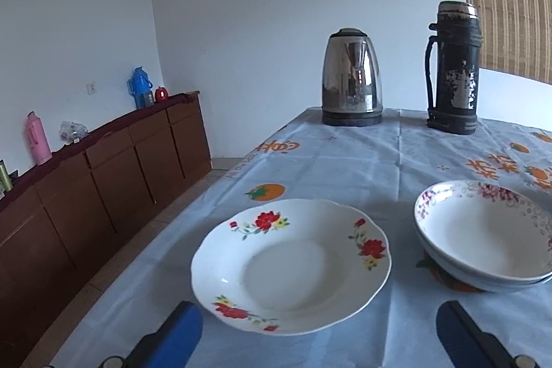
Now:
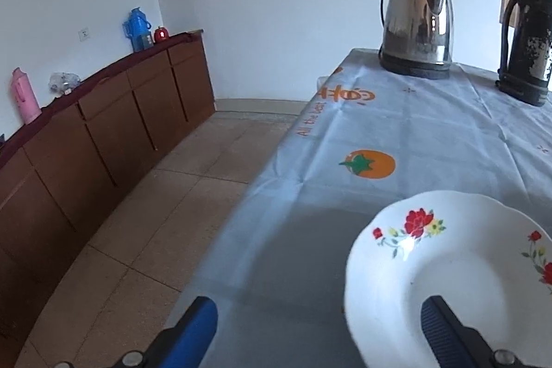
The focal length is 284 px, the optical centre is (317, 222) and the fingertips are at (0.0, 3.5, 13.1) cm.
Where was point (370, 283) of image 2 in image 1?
[218, 252]
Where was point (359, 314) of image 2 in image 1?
[202, 272]
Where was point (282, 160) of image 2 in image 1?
[209, 194]
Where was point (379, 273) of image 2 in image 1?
[228, 249]
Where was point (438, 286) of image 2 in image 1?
[271, 259]
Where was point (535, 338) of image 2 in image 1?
[338, 295]
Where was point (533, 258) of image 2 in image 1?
[356, 238]
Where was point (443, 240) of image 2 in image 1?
[287, 231]
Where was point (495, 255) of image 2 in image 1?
[326, 241]
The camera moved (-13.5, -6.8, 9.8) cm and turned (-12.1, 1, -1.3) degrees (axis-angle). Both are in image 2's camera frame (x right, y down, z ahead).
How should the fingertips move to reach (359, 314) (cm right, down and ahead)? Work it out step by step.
Match in image 1: (202, 272)
Lens distortion: too large to triangulate
Estimated depth ≈ 14.7 cm
Right of the camera ≈ 2.3 cm
Down from the camera ≈ 5.0 cm
Offset = (right, down, depth) − fingertips = (2.3, 5.0, 14.7) − (0.0, 3.5, 13.1) = (2.3, 1.5, 1.6) cm
Between the fingers? no
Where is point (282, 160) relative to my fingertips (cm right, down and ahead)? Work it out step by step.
Match in image 1: (209, 194)
Lens distortion: too large to triangulate
Estimated depth ≈ 29.4 cm
Right of the camera = (x − centre x) × depth / focal length = (282 − 317) × 29.4 / 284 = -3.6 cm
Down from the camera = (y − centre y) × depth / focal length = (160 − 222) × 29.4 / 284 = -6.4 cm
Offset = (right, down, depth) − fingertips = (-3.6, -6.4, 29.4) − (0.0, 3.5, 13.1) = (-3.6, -9.9, 16.3) cm
Between the fingers? no
